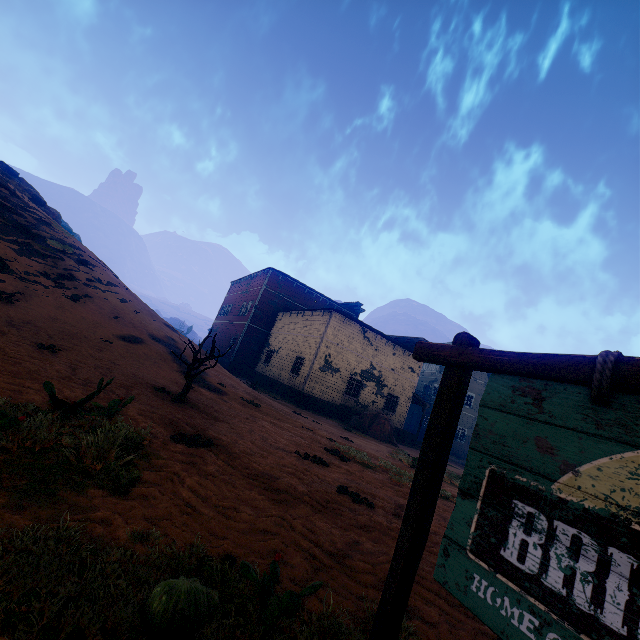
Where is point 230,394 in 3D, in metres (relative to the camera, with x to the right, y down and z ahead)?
(-3.51, 2.92, 12.55)

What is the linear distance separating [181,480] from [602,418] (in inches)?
162

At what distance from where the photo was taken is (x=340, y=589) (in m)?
2.92

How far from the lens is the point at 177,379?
36.5 feet

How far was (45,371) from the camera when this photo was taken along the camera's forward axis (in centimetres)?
620

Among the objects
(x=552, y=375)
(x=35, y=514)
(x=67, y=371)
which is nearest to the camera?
(x=552, y=375)

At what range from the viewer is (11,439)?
3.17m

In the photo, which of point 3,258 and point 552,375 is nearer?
point 552,375

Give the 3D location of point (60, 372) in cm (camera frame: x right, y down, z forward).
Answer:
(-535, 108, 660)

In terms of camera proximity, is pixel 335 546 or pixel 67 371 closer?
pixel 335 546

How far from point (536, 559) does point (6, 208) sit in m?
22.6

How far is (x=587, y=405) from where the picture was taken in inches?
56.4

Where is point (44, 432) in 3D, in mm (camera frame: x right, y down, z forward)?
(-2922, 1193, 3395)

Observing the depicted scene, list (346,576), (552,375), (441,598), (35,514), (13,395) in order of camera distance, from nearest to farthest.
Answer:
(552,375)
(35,514)
(346,576)
(441,598)
(13,395)

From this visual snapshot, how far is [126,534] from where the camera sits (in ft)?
8.18

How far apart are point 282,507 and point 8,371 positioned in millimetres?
5079

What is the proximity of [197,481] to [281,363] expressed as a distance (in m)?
22.4

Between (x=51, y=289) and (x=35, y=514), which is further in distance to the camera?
(x=51, y=289)

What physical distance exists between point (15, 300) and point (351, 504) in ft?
41.2

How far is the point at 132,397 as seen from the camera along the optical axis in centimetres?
505

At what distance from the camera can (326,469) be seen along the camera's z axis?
7164 millimetres

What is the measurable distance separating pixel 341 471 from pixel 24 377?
643 cm

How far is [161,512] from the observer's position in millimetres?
3012
